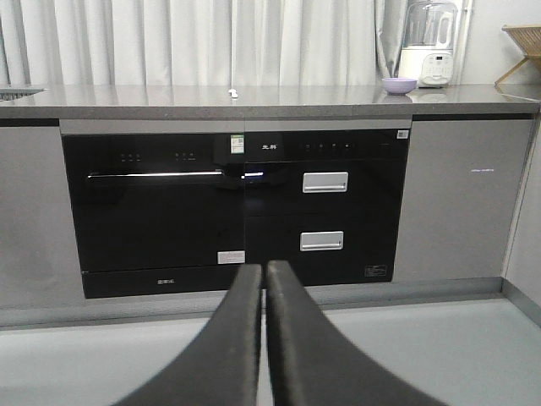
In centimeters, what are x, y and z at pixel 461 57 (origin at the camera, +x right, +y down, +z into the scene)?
(95.3, -61.0, 201.4)

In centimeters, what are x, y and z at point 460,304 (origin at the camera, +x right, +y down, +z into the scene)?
(81.2, 48.5, 172.6)

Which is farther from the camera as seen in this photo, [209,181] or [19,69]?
[19,69]

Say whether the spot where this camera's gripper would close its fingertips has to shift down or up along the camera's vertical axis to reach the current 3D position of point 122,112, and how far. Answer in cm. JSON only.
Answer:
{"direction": "up", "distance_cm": 26.1}

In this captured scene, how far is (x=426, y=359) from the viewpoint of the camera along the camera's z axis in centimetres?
143.2

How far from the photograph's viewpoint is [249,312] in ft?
0.291

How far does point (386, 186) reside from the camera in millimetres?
1538

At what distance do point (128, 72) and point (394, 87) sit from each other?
1150mm

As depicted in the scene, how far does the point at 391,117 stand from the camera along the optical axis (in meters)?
1.450

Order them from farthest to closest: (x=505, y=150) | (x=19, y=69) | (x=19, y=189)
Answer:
(x=19, y=69), (x=505, y=150), (x=19, y=189)

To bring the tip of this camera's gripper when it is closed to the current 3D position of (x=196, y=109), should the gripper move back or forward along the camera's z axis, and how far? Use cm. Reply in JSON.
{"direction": "forward", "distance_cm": 123.7}

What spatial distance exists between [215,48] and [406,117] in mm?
912

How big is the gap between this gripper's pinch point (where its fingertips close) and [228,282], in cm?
151.9

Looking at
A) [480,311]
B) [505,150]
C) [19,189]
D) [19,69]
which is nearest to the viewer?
[19,189]

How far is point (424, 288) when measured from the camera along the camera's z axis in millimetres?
1729

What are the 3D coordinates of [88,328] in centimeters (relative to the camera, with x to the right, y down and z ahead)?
(-64.2, 53.1, 157.6)

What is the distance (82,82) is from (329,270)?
138.1 cm

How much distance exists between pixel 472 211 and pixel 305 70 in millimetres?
951

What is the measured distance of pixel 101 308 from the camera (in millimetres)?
1572

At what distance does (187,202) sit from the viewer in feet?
4.778

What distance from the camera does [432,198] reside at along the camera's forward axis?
1578 mm

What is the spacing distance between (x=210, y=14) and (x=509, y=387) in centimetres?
177.3

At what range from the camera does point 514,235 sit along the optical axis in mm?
1660

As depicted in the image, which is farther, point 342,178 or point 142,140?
point 342,178

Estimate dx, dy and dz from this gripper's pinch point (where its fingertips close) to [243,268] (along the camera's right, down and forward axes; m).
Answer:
(-0.005, -0.009, -0.012)

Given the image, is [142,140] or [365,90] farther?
[365,90]

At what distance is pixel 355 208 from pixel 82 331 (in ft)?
3.619
